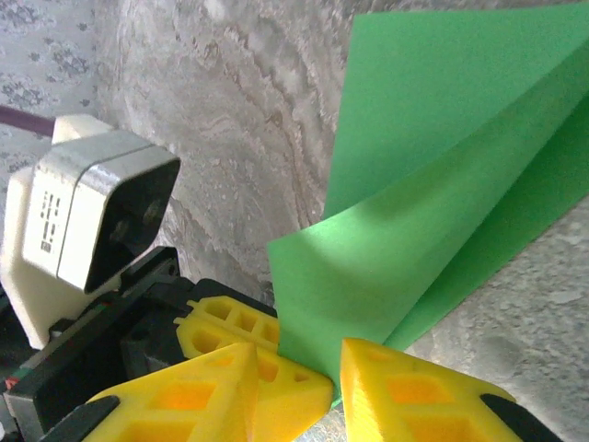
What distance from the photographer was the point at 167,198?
13.4 cm

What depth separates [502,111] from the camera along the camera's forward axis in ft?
0.251

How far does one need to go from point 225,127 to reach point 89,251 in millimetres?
125

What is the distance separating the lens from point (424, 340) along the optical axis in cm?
11.0

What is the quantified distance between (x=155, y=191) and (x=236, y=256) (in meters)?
0.091

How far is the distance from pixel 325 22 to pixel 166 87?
19.5cm

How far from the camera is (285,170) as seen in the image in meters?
0.163

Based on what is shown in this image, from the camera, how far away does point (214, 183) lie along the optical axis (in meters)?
0.224

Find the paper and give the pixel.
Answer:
(433, 184)

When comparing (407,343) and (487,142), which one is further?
(407,343)

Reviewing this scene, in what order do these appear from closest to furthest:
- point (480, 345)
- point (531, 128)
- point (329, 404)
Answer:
point (531, 128), point (480, 345), point (329, 404)

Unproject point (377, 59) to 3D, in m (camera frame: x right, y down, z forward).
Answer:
(0.026, -0.052, 0.115)

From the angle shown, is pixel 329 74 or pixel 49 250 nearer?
pixel 49 250

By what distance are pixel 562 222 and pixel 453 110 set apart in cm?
3.7

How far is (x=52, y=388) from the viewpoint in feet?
0.338

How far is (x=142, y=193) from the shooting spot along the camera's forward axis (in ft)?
0.372

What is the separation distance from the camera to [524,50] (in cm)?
7.8

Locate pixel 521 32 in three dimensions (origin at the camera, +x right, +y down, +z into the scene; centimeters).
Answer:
(5.0, -4.2, 7.9)
